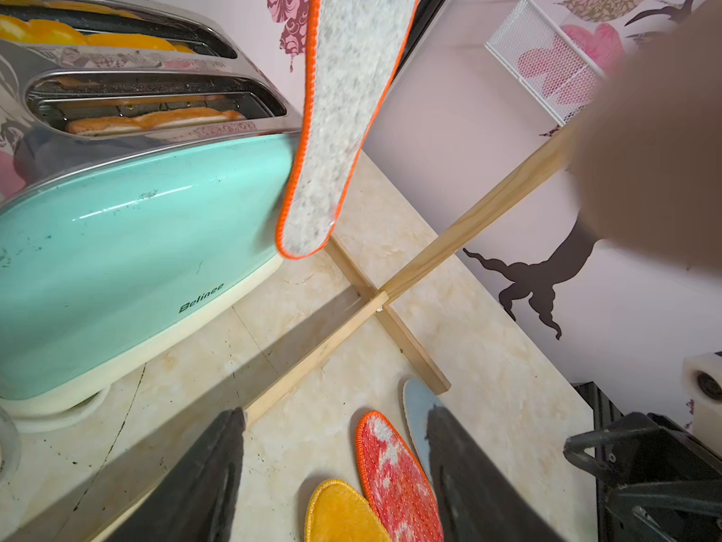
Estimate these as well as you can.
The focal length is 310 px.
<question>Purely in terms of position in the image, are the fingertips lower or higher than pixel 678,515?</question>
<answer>Higher.</answer>
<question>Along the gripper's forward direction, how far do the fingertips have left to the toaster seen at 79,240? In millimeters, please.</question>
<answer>54</answer>
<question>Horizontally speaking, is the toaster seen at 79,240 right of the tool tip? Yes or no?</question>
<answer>No.</answer>
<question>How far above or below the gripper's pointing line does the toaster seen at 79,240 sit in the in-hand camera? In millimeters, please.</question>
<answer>up by 33</answer>
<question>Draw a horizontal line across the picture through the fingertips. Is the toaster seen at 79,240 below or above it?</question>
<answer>Above.</answer>
